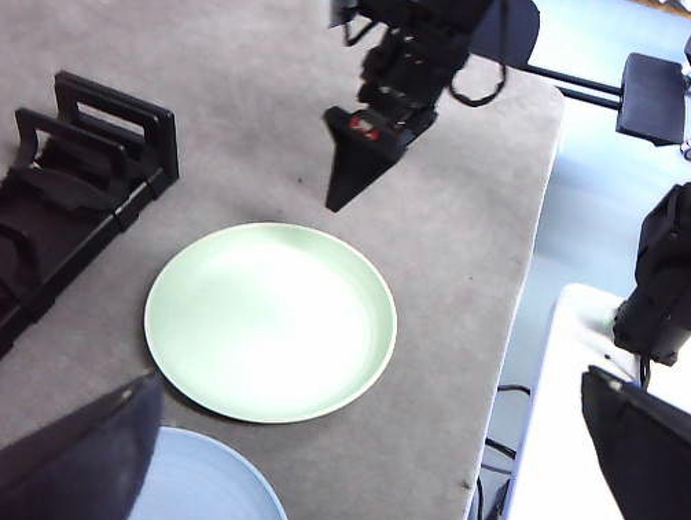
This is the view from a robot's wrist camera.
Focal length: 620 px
> quick check: the green plate located at (269, 321) or the spot at (521, 175) closer to cam?
The green plate located at (269, 321).
> Give the depth of the spot at (87, 51) relative to the camera. Roughly is fine.
76 centimeters.
> in the picture how much farther away the spot at (228, 94) is than the spot at (437, 344)
Roughly is fine.
20 centimeters.
> Check which of the spot at (245, 235) and the spot at (445, 157) is farther from the camera.
The spot at (445, 157).
